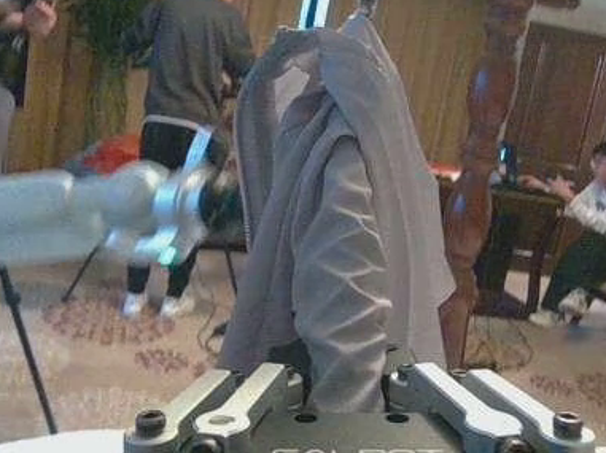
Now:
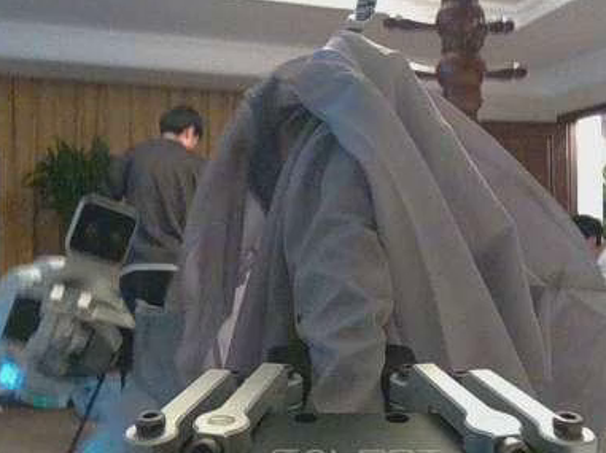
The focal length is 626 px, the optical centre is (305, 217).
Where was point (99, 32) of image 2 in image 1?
out of view
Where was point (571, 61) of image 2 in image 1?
out of view
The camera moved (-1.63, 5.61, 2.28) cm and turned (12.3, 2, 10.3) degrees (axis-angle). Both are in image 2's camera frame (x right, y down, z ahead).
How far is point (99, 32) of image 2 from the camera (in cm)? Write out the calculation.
Match in image 1: out of view, so can't triangulate
Estimated depth: about 442.3 cm
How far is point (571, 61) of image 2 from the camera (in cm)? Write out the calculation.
Match in image 1: out of view, so can't triangulate
Estimated depth: about 516.1 cm
